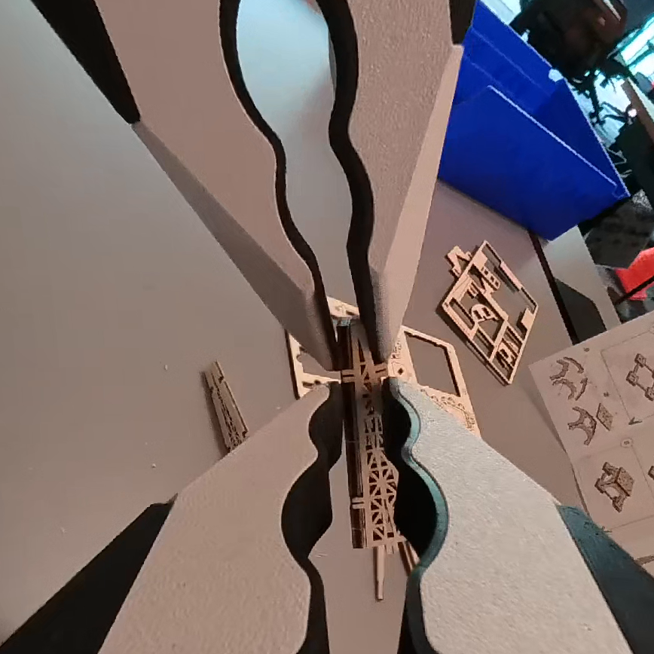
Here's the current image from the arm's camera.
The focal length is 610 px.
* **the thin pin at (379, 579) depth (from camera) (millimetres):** 290
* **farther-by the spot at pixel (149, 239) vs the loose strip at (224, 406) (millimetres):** 49
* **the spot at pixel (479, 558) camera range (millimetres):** 78
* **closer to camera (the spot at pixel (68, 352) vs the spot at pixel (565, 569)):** spot at pixel (565, 569)
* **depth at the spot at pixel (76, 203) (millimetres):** 334
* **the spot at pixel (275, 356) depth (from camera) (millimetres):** 356
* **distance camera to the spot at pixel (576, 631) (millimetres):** 66
